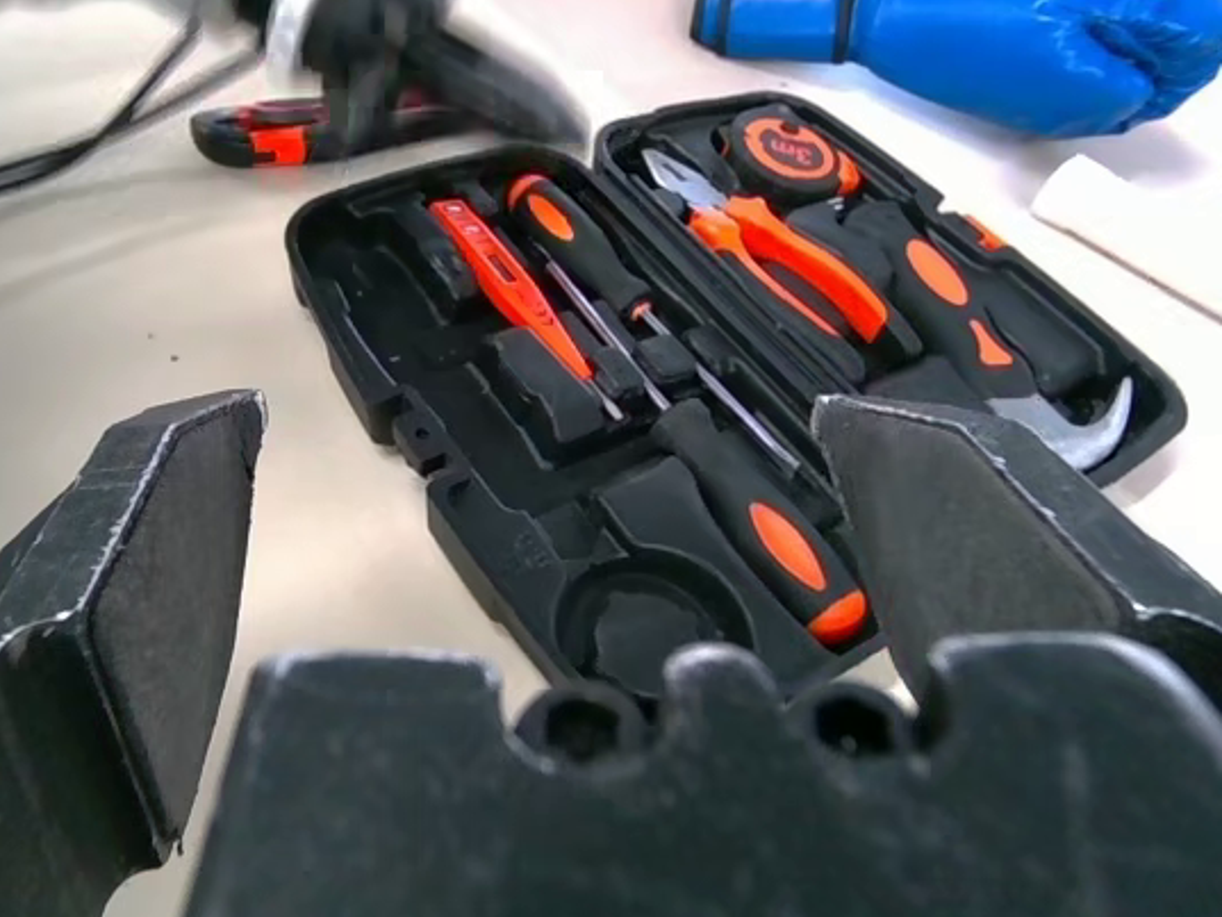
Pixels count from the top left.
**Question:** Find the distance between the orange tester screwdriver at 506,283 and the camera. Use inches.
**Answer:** 13.3 in

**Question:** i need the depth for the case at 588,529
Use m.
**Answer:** 0.280 m

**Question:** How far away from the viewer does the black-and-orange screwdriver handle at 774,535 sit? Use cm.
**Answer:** 27.7 cm

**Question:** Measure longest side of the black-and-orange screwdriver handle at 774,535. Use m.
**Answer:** 0.091 m

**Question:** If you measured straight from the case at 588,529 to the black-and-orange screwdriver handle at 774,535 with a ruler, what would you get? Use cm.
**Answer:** 5.8 cm

